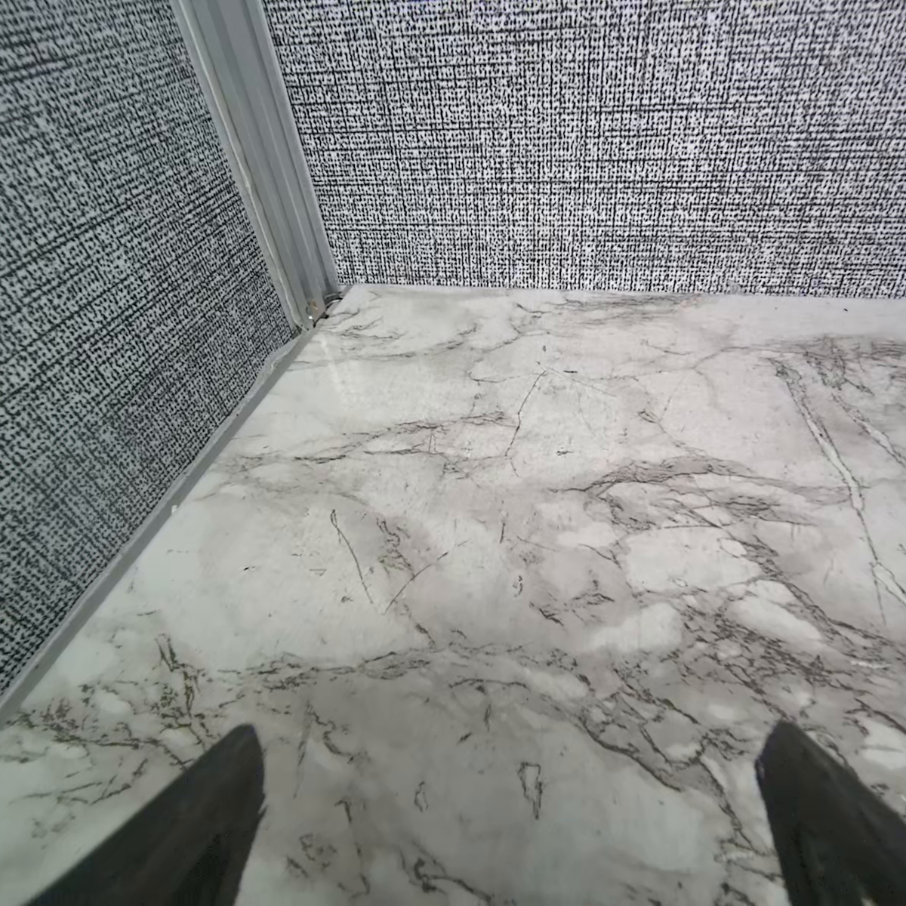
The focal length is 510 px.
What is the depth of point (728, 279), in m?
0.428
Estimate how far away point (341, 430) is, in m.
0.310
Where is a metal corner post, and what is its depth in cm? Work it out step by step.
Location: (264, 156)
Edge pixels: (232, 167), (300, 144)
Apparent span = sqrt((300 - 232)^2 + (167 - 144)^2) = 72 px
True span ≈ 5.6 cm
Distance from the camera = focal length * true span / apparent span = 510 * 5.6 / 72 = 39.7 cm
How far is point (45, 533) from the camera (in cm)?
28.2
